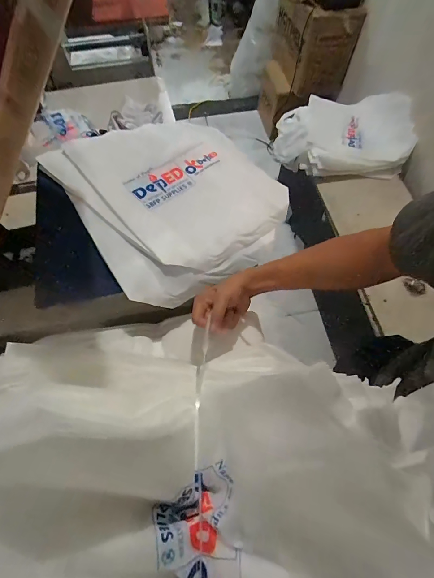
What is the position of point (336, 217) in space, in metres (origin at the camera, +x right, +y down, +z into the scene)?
(0.501, -0.300, 1.232)

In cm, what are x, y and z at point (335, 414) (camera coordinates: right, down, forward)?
(8.0, 8.5, 19.8)

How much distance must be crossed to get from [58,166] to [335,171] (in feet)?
3.485

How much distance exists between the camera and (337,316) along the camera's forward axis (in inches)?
47.10

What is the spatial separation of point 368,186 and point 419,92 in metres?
0.485

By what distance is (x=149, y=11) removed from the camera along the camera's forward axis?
112.4cm

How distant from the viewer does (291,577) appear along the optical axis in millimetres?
255

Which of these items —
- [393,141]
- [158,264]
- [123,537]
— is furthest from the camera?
[393,141]

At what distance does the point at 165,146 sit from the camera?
2.270ft

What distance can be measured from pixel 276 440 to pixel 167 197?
0.518 metres

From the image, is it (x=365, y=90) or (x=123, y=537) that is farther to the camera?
(x=365, y=90)

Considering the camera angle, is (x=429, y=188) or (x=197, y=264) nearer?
(x=197, y=264)

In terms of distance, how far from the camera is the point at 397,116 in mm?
1304

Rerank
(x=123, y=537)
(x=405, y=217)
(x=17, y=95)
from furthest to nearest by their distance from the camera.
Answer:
1. (x=405, y=217)
2. (x=123, y=537)
3. (x=17, y=95)

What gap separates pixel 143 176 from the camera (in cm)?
63.2

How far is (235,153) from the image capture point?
0.690 meters

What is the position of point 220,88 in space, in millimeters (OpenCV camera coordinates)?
(24, -1429, 2095)

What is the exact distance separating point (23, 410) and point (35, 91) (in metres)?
0.268

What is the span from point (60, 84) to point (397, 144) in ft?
4.482

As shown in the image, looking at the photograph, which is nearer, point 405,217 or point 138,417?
point 138,417

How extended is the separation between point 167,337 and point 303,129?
1138 mm

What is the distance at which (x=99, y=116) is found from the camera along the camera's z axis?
3.292 ft

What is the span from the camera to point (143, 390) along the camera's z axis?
332mm
